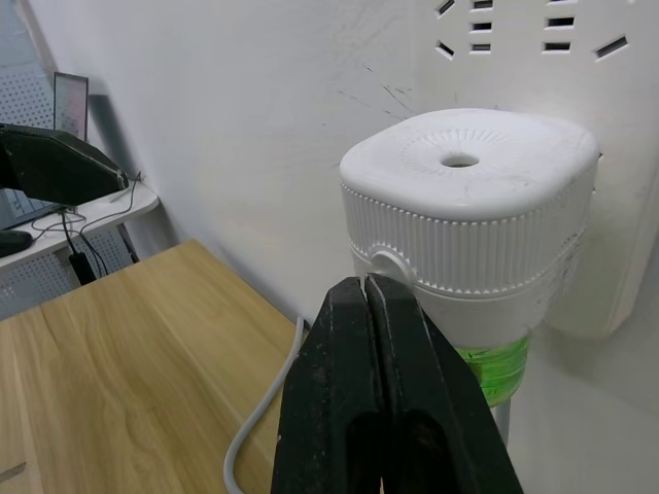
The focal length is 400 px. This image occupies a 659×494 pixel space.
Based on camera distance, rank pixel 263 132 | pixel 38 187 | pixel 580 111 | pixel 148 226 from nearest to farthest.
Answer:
pixel 580 111 → pixel 38 187 → pixel 263 132 → pixel 148 226

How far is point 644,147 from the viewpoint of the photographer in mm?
118

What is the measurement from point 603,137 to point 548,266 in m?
0.06

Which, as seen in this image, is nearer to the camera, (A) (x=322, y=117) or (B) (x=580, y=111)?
(B) (x=580, y=111)

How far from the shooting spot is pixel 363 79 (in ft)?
0.73

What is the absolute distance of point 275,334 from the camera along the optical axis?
1.348 ft

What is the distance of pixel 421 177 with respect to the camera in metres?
0.09

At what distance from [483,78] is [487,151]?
5.9 cm

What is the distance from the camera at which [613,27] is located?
0.11 m

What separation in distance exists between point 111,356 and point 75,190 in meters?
0.30

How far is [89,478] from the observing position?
29.7 centimetres

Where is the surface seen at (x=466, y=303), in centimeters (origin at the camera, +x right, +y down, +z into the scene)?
(3.1, 1.3, 9.1)

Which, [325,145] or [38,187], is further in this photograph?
[325,145]

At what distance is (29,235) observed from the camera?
0.78m

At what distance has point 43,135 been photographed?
156mm

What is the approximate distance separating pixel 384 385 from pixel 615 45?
0.388 feet

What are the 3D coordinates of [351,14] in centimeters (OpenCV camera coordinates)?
(1.2, -12.2, 21.2)

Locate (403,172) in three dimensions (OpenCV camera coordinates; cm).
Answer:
(1.8, -1.7, 9.6)

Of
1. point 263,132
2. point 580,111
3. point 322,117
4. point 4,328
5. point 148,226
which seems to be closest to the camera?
point 580,111

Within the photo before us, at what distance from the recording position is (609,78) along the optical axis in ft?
0.38

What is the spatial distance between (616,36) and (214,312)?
16.53 inches

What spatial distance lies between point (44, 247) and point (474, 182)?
88.0cm
